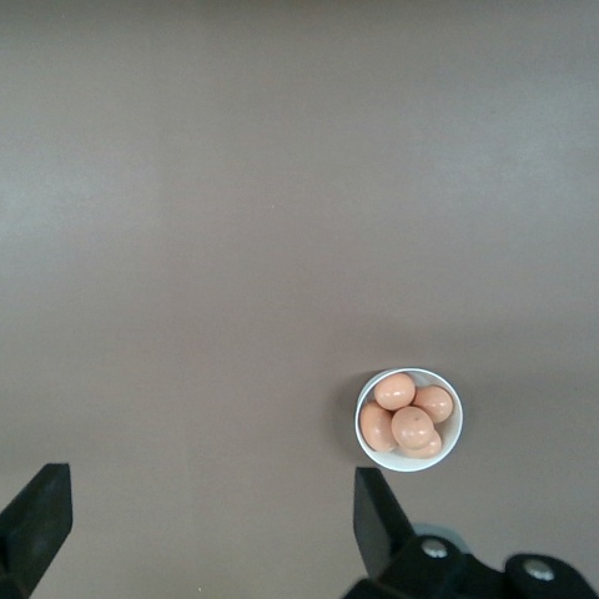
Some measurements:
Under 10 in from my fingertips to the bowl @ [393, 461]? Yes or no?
No.

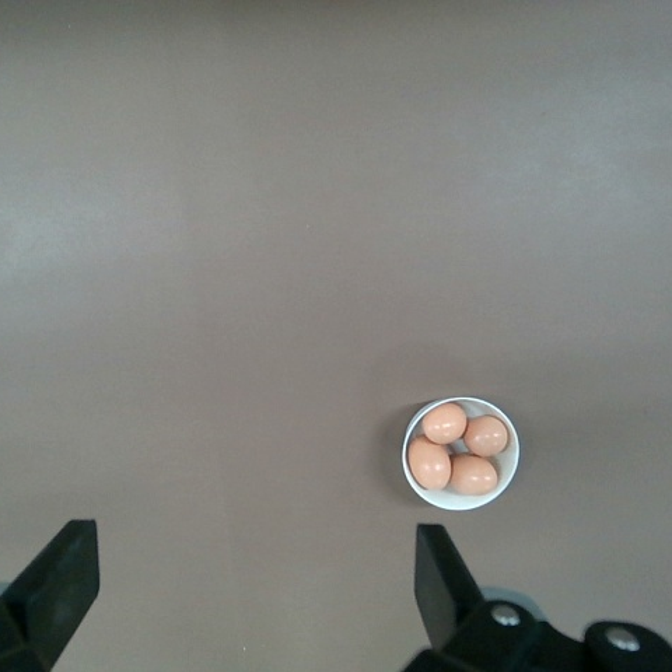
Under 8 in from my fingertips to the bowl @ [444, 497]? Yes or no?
No.

